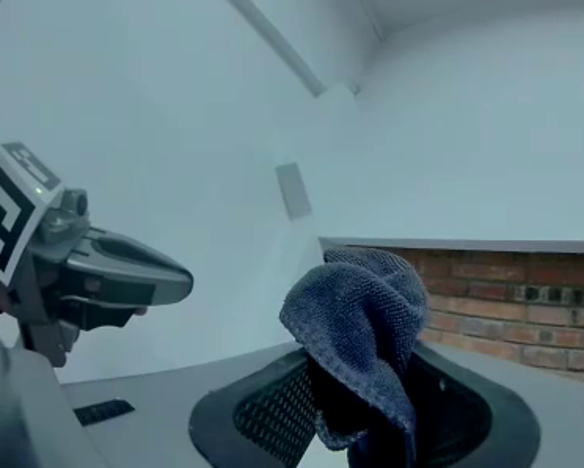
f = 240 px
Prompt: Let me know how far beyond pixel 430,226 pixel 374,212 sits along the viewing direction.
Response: 18.5cm

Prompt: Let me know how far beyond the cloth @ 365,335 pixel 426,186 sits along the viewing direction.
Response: 60.1cm

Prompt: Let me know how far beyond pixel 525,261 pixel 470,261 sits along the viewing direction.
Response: 13.5cm

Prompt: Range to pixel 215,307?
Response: 86.6cm

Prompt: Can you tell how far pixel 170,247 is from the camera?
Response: 77.2cm

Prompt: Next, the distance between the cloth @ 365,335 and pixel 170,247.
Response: 80.8cm

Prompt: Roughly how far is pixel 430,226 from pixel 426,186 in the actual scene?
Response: 15.7cm

